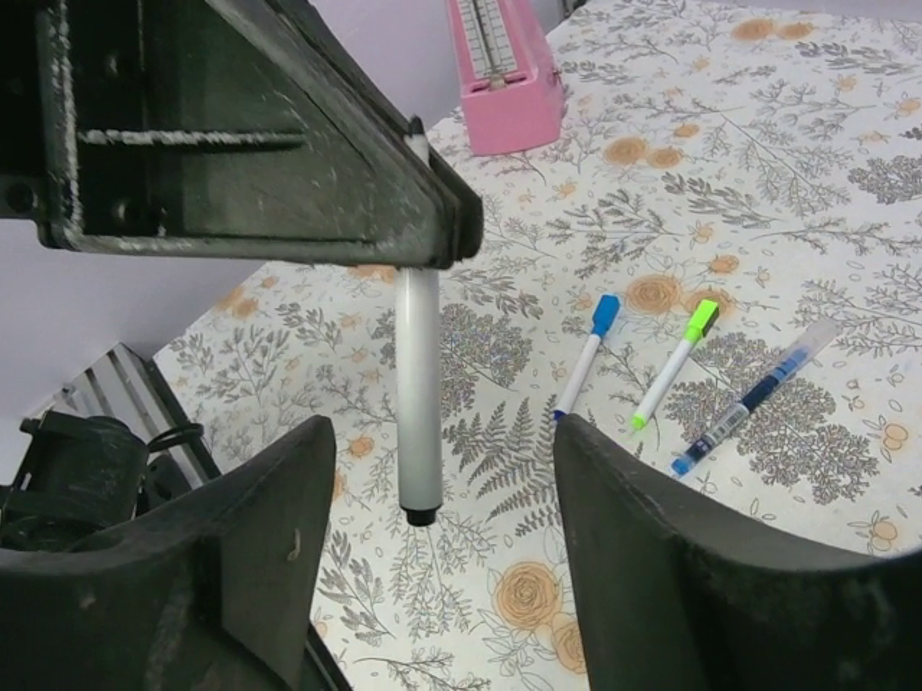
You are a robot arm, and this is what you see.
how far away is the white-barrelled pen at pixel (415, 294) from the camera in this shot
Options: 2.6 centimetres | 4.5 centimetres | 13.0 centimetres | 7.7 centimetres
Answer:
13.0 centimetres
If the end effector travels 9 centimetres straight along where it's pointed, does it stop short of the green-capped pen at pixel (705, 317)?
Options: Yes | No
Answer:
Yes
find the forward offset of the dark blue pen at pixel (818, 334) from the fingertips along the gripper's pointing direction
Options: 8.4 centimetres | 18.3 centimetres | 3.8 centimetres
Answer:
18.3 centimetres
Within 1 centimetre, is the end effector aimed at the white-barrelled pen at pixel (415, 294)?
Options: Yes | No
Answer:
No
